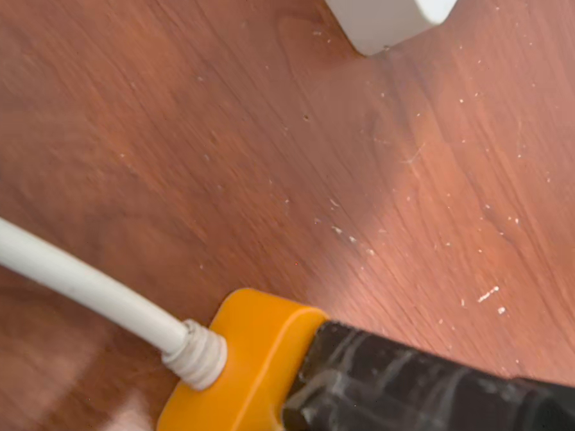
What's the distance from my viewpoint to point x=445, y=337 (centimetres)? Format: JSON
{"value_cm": 18.8}
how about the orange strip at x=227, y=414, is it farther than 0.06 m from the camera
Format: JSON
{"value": true}
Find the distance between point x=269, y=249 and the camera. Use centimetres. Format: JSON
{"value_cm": 13.2}
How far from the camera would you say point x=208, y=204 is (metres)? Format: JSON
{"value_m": 0.120}
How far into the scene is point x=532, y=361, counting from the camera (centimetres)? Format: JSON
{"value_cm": 23.8}
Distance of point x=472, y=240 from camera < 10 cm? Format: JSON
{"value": false}
